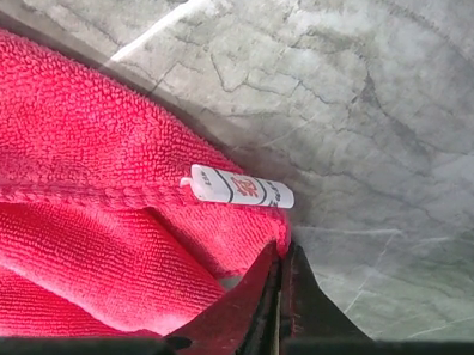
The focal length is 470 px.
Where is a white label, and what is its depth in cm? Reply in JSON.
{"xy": [242, 189], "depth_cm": 11.5}
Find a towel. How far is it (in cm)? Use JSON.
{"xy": [40, 187], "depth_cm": 11.5}
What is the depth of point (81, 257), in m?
0.13
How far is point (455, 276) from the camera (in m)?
0.15
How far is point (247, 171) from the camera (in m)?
0.13
